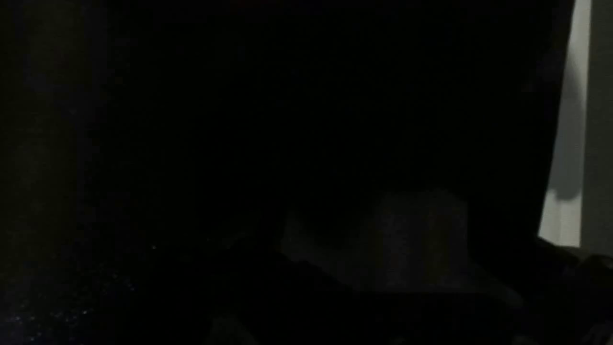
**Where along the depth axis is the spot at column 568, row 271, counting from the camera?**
Around 3.9in

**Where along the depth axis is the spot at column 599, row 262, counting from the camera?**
Around 4.5in

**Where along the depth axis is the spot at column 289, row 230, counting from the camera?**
Around 5.5in

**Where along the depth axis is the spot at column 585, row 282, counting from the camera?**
Around 4.4in

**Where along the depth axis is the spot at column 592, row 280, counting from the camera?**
Around 4.4in

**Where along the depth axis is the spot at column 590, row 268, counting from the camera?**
Around 4.4in

